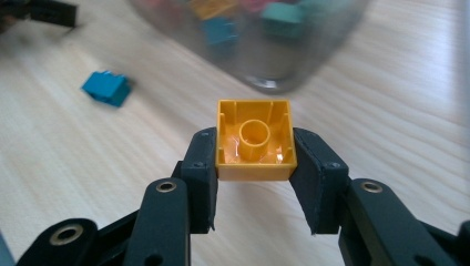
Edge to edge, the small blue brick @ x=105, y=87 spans 1.4 inches.
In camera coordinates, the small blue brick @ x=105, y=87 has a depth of 7.4 inches.
